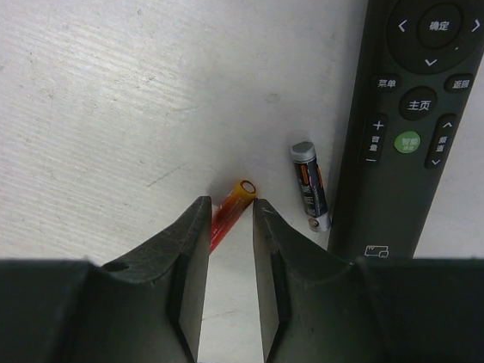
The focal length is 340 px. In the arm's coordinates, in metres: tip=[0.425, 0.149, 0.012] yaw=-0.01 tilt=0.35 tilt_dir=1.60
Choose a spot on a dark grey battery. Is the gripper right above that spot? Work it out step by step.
Dark grey battery: at (303, 153)
Going straight down, the gripper lands at: (230, 203)
Offset right in the picture: about 0.028 m
Offset up in the picture: about 0.027 m
Picture right, in the arm's axes = (cos(yaw), sin(yaw)) = (cos(-0.01), sin(-0.01)) = (1.000, -0.010)
Picture up, in the arm's axes = (-sin(yaw), cos(yaw)) = (0.010, 1.000)
Move = offset right * picture right + offset up * picture up = 0.028 * (1.000, -0.010) + 0.027 * (0.010, 1.000) = (0.028, 0.027) m
Target = tip + move = (0.425, 0.149) + (0.028, 0.027) = (0.453, 0.176) m
Length of the move = sqrt(0.028^2 + 0.027^2) = 0.039 m
Lined up (within 0.02 m)? 0.039 >= 0.02, so no
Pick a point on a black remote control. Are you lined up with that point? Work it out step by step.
Black remote control: at (434, 5)
Going straight down, the gripper lands at: (230, 203)
Offset right in the picture: about 0.060 m
Offset up in the picture: about 0.082 m
Picture right, in the arm's axes = (cos(yaw), sin(yaw)) = (cos(-0.01), sin(-0.01)) = (1.000, -0.010)
Picture up, in the arm's axes = (-sin(yaw), cos(yaw)) = (0.010, 1.000)
Move = offset right * picture right + offset up * picture up = 0.060 * (1.000, -0.010) + 0.082 * (0.010, 1.000) = (0.061, 0.081) m
Target = tip + move = (0.425, 0.149) + (0.061, 0.081) = (0.486, 0.230) m
Length of the move = sqrt(0.061^2 + 0.081^2) = 0.101 m
Lined up (within 0.02 m)? 0.101 >= 0.02, so no
